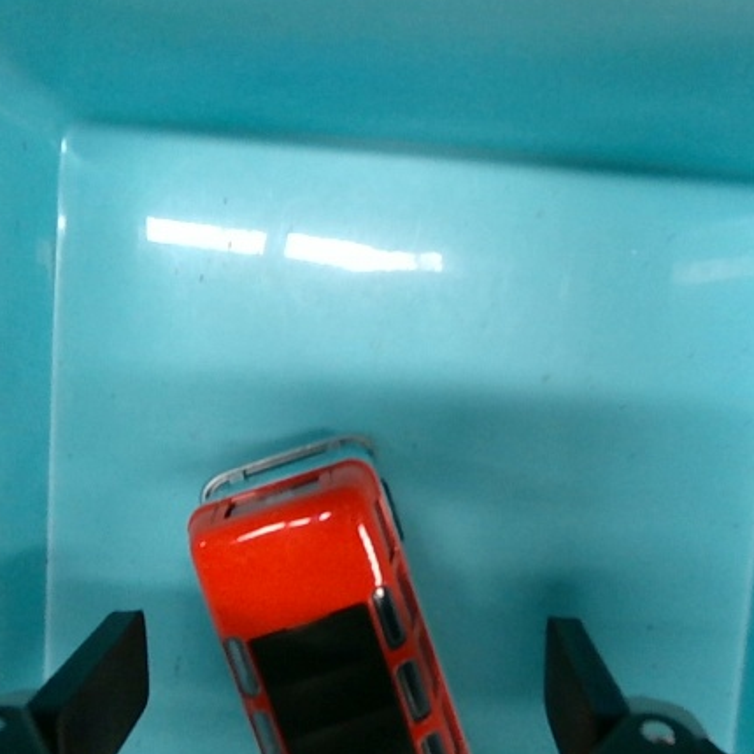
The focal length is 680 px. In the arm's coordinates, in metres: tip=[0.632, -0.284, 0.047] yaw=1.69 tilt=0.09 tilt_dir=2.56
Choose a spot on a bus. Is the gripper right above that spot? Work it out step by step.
Bus: pixel (314, 579)
Going straight down, the gripper lands at: (352, 633)
Offset right in the image: about -0.008 m
Offset up in the image: about 0.018 m
Image right, in the arm's axes = (cos(yaw), sin(yaw)) = (cos(1.69), sin(1.69)) = (-0.119, 0.993)
Image up, in the arm's axes = (-sin(yaw), cos(yaw)) = (-0.993, -0.119)
Move = offset right * image right + offset up * image up = -0.008 * (-0.119, 0.993) + 0.018 * (-0.993, -0.119) = (-0.017, -0.010) m
Goal = tip + move = (0.632, -0.284) + (-0.017, -0.010) = (0.615, -0.294) m
Distance to move = sqrt((-0.017)^2 + (-0.010)^2) = 0.01972 m
Lined up (within 0.02 m)? 0.01972 < 0.02, so yes
